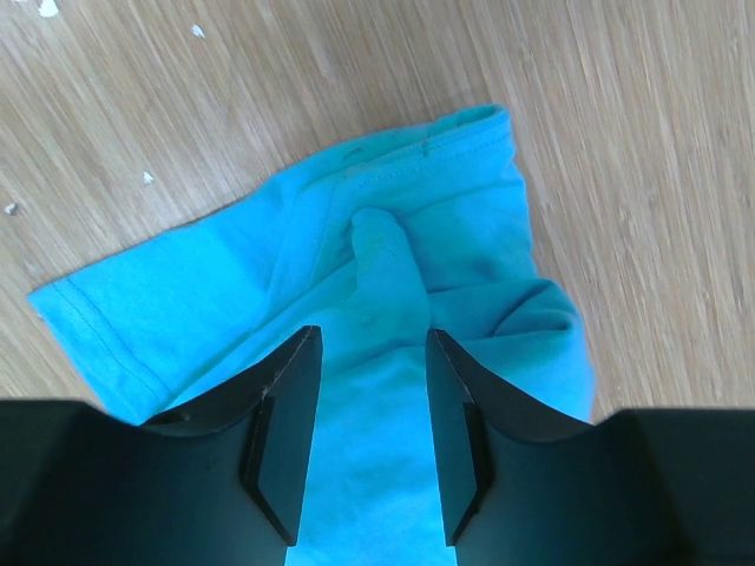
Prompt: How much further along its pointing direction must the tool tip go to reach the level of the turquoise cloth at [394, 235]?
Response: Approximately 0.047 meters

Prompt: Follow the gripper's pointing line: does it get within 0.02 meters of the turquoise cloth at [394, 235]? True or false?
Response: True

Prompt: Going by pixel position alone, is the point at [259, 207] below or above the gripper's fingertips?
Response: Above

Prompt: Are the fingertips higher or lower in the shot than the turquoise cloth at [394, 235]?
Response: Lower

